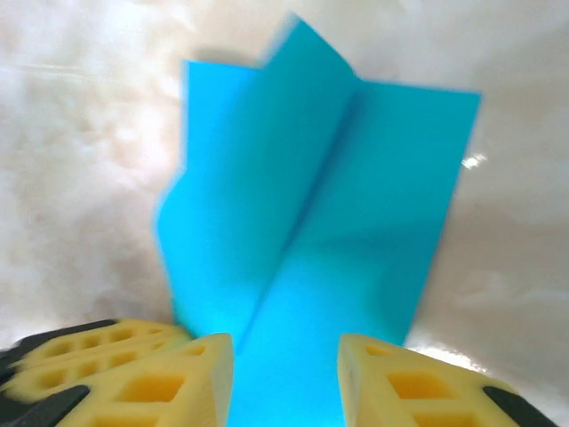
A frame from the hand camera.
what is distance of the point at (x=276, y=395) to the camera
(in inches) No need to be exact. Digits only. 5
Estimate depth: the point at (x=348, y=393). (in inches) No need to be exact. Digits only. 3
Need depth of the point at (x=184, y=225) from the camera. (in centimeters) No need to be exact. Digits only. 14
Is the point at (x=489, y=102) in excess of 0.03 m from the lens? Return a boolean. true
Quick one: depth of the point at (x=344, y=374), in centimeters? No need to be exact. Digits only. 9
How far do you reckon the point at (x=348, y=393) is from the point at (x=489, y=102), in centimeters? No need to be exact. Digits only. 8
